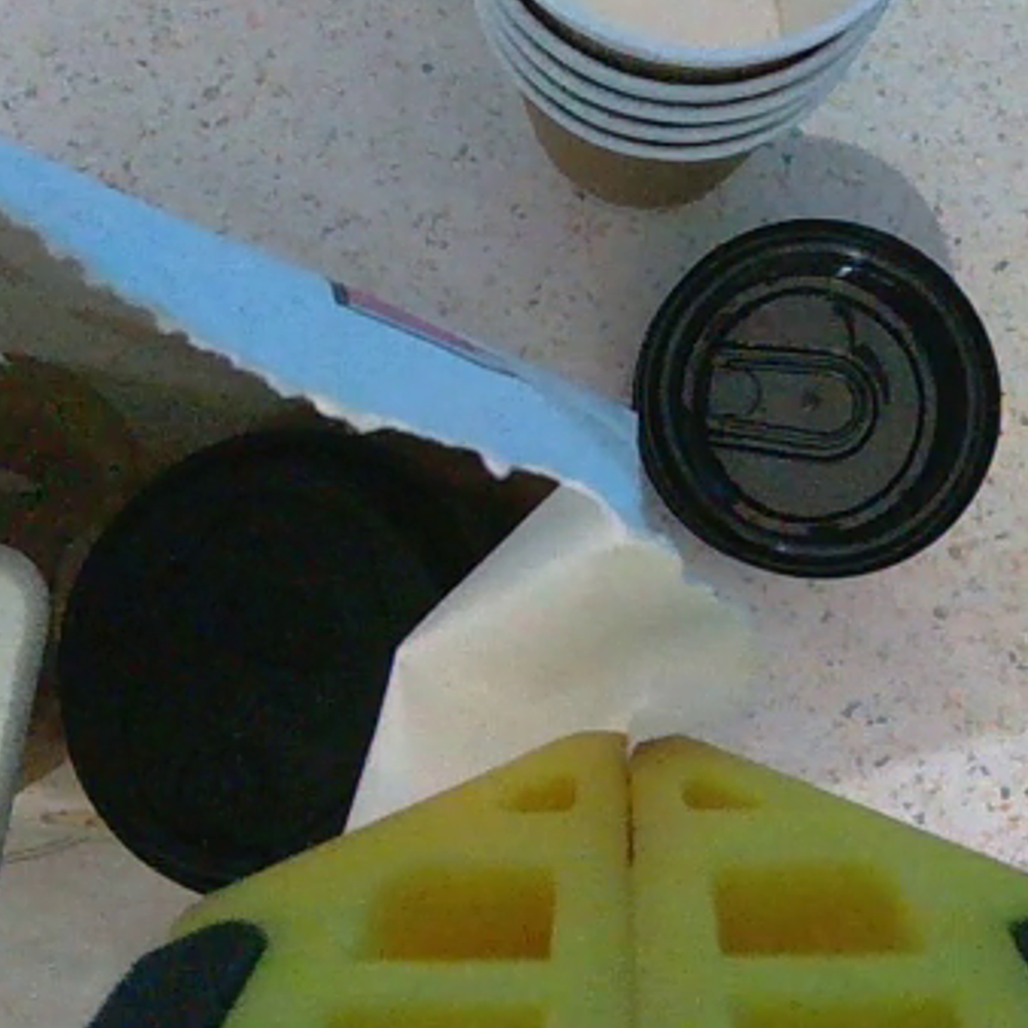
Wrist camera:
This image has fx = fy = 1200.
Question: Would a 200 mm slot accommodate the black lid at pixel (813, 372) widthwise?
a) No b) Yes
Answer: b

